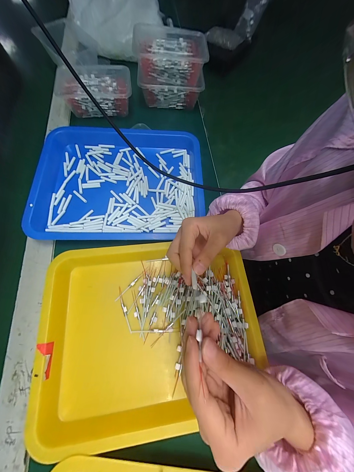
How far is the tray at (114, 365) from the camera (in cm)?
27.2
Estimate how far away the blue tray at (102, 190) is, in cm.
35.7
